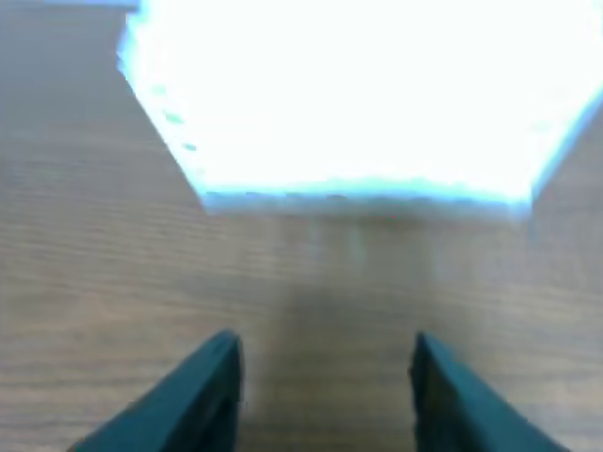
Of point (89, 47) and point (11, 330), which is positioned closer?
point (11, 330)

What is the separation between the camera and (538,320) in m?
0.19

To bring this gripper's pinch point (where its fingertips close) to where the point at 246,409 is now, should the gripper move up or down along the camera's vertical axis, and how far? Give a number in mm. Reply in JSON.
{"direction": "down", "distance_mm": 50}

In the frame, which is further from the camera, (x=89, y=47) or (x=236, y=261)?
(x=89, y=47)

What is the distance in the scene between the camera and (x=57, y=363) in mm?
205

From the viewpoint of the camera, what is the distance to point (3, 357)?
21.3 centimetres

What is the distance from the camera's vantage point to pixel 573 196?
8.64 inches

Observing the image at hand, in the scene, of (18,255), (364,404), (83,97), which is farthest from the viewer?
(83,97)

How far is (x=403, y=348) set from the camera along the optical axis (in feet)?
0.62

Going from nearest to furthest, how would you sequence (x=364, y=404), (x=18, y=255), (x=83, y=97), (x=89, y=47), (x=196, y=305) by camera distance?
(x=364, y=404)
(x=196, y=305)
(x=18, y=255)
(x=83, y=97)
(x=89, y=47)

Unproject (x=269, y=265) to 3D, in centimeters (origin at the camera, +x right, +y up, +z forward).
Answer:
(-1.7, -2.1, 22.0)

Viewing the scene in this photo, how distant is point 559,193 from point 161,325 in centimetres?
22.4

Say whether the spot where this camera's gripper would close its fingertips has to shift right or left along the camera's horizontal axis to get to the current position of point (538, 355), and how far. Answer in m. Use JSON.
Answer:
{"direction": "right", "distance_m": 0.101}

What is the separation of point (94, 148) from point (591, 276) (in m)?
0.30

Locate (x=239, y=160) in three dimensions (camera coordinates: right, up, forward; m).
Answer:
(-0.033, 0.036, 0.225)

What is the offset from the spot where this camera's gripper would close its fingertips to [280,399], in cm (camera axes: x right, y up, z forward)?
(-1.5, -4.6, 8.4)

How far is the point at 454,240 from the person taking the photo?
213 millimetres

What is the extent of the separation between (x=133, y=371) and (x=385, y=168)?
15.8 cm

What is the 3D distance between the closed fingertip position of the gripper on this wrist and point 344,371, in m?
0.10

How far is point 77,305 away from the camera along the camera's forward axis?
0.726 feet

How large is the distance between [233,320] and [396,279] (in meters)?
0.08

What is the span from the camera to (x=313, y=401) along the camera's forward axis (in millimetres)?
181

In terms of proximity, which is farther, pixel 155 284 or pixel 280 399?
pixel 155 284

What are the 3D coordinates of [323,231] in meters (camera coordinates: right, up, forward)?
(0.012, -0.003, 0.226)

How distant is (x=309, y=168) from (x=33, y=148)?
19.5 centimetres

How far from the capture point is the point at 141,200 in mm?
252

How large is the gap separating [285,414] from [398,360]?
5.6 centimetres
